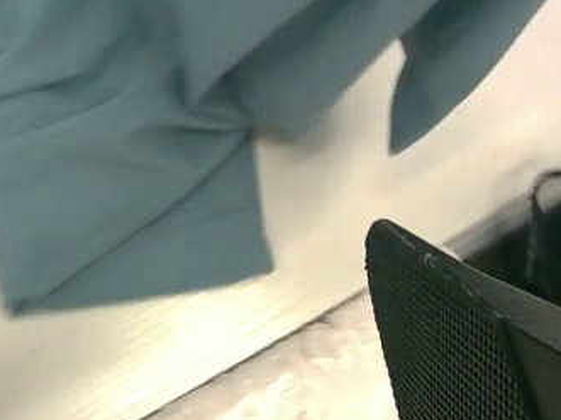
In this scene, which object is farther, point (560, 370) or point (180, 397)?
point (180, 397)

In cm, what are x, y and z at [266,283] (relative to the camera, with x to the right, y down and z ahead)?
(-0.8, 3.7, 34.4)

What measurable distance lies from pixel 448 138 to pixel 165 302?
0.19 meters

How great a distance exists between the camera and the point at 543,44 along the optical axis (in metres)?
0.44

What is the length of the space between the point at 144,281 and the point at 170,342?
3.2 cm

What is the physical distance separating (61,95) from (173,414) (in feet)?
0.53

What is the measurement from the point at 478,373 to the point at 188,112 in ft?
0.81

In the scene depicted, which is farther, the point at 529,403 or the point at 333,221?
the point at 333,221

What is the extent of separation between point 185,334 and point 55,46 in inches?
6.10

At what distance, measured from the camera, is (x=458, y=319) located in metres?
0.11

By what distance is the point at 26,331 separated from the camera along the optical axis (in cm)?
29.7

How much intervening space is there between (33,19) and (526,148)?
296 millimetres

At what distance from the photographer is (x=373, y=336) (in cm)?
35.6

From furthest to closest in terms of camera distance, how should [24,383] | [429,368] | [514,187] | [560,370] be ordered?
1. [514,187]
2. [24,383]
3. [429,368]
4. [560,370]

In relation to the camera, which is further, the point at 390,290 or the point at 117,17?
the point at 117,17

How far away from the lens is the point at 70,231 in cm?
30.1

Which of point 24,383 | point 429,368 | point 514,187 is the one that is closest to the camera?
point 429,368

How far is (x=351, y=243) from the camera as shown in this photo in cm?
36.6

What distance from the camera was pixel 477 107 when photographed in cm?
41.1

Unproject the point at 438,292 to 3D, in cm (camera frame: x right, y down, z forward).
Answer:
(2.6, 1.4, 11.6)

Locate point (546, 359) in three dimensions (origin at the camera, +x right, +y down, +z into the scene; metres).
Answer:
(0.032, 0.018, 0.085)

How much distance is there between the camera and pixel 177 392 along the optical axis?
0.32 metres

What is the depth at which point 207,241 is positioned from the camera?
0.33 meters
